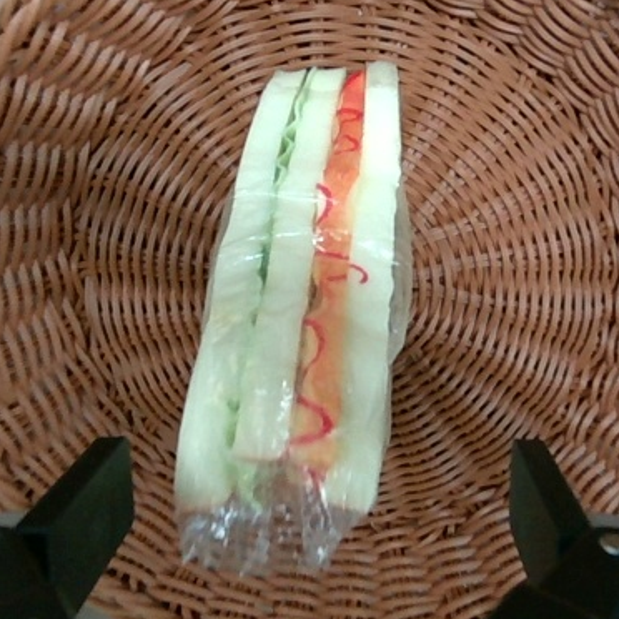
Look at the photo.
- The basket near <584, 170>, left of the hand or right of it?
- right
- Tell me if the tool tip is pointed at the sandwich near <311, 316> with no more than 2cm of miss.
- no
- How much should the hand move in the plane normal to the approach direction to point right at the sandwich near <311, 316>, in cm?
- 0.4cm to the left / 3.2cm up
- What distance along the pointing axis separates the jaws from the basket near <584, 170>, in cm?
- around 9.9cm
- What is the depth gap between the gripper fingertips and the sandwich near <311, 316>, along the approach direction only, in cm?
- around 1.0cm
